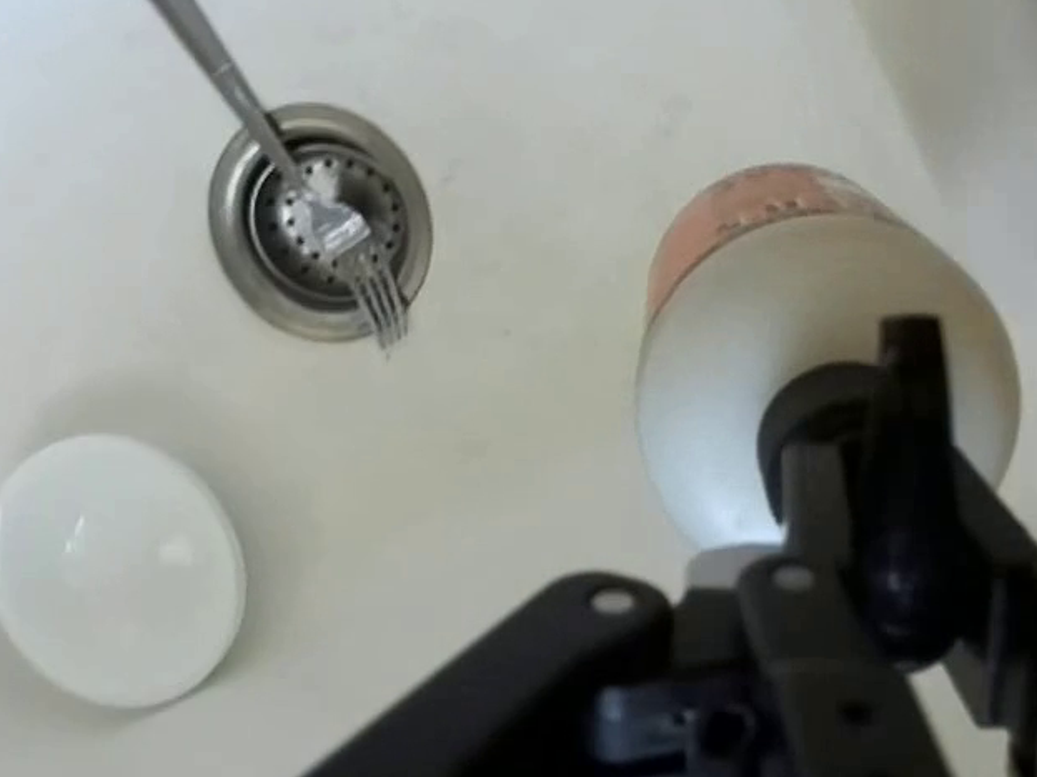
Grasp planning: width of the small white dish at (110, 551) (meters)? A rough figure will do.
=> 0.14 meters.
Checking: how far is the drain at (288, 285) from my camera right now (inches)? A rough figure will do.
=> 24 inches.
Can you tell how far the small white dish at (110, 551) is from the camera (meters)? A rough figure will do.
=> 0.60 meters.
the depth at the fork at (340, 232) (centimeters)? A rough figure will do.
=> 59 centimeters.
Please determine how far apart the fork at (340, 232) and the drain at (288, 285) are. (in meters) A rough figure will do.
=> 0.04 meters.
